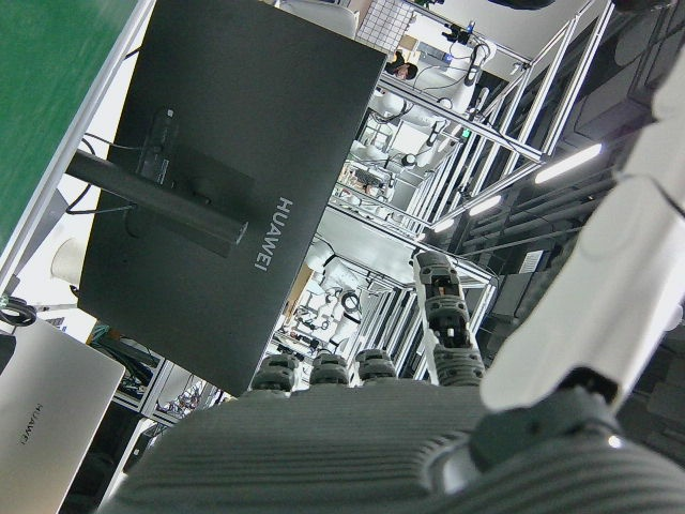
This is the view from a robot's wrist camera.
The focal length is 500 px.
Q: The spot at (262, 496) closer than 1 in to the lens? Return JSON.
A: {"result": false}
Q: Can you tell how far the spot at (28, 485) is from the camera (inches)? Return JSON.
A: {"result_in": 33.8}
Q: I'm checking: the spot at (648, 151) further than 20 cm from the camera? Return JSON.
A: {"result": false}
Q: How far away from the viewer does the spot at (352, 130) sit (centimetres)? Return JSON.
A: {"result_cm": 64.3}
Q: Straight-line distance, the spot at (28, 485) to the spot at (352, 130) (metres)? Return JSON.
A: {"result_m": 0.823}
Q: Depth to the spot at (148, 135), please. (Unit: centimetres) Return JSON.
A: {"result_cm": 70.6}
